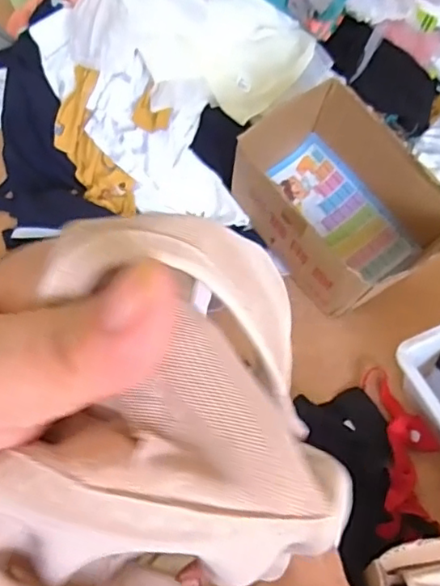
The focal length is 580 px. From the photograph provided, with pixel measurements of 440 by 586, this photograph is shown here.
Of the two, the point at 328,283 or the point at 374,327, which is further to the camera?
the point at 374,327

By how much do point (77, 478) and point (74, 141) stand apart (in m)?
1.05

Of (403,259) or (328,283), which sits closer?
(328,283)

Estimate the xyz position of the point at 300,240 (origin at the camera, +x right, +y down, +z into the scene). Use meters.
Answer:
(0.123, -0.081, 0.886)

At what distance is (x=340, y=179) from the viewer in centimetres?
105.2

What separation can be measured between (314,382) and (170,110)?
0.54m

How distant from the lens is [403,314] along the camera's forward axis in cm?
98.0

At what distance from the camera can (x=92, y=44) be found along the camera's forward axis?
104.4 cm

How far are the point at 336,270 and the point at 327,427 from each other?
0.745 feet

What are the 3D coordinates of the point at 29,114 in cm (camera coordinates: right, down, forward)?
(-38.7, -36.3, 113.4)

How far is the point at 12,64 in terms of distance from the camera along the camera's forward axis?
1.22 metres

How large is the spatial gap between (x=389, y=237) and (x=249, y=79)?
0.39 m

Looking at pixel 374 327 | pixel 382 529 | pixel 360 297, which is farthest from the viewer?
pixel 374 327

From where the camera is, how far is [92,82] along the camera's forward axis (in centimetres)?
105.8

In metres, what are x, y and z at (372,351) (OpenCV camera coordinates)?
(0.246, 0.094, 0.955)

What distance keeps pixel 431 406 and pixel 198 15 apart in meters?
0.76

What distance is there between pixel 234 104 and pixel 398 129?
1.097 feet

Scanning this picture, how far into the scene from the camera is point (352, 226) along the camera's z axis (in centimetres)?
103.1

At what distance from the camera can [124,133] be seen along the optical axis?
1.05 meters

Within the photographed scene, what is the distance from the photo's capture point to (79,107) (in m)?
1.07

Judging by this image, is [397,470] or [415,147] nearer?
[397,470]

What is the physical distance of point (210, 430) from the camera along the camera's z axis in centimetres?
12.4

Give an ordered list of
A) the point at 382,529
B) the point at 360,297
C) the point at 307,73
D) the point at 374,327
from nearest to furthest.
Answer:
the point at 382,529 → the point at 360,297 → the point at 374,327 → the point at 307,73
